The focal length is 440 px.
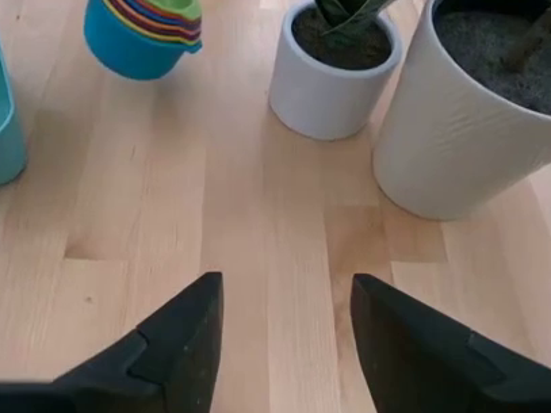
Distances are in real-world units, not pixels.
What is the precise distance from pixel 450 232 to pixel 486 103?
0.14 meters

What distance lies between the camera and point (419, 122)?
0.956ft

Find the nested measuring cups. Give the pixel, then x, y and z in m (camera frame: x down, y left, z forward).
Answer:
(140,19), at (-0.126, 0.092, 0.289)

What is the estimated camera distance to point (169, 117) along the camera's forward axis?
37.2 centimetres

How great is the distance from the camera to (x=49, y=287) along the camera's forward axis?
280mm

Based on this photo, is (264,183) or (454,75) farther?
(264,183)

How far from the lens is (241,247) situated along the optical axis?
320 mm

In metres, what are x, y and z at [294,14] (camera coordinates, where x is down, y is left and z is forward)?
(-0.154, -0.015, 0.352)

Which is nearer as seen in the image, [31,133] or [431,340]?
[431,340]

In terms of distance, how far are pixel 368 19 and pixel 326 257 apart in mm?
172

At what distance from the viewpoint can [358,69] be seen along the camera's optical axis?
0.34 meters

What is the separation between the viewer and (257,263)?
1.037 ft

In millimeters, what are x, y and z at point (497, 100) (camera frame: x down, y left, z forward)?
(-55, -116, 237)

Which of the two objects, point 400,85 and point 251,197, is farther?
point 251,197

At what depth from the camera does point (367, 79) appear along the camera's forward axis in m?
0.33

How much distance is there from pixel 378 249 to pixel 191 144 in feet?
0.57

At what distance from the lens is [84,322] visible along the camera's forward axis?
27.2 cm

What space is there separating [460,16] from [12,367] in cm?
37.3
